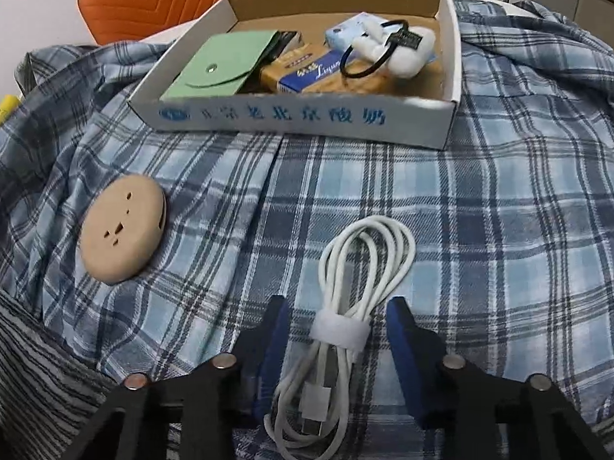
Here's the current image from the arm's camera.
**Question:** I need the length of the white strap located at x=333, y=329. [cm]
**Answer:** 2 centimeters

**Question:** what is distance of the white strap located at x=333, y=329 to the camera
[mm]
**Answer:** 117 millimeters

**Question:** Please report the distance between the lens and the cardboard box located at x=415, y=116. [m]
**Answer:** 0.15 meters

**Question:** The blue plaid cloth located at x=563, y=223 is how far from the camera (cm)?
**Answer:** 14 centimeters

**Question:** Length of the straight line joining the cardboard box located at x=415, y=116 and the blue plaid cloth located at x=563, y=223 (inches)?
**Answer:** 4 inches

